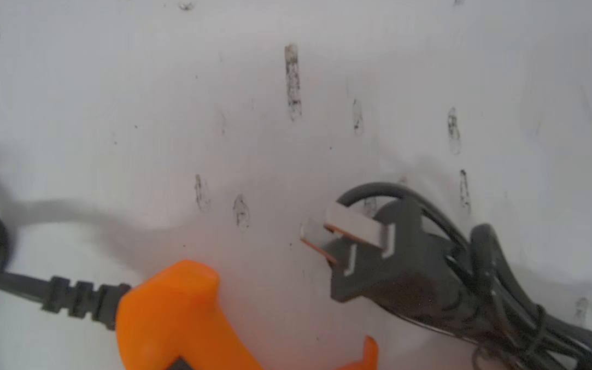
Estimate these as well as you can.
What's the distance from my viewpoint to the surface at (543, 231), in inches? 5.4 inches.
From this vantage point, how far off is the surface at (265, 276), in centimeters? 11.4 centimeters.
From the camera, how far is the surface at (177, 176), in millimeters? 109 millimeters.
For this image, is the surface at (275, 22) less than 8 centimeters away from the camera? Nope.
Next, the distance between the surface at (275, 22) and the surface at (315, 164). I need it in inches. 1.8 inches.
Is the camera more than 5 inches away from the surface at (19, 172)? Nope.
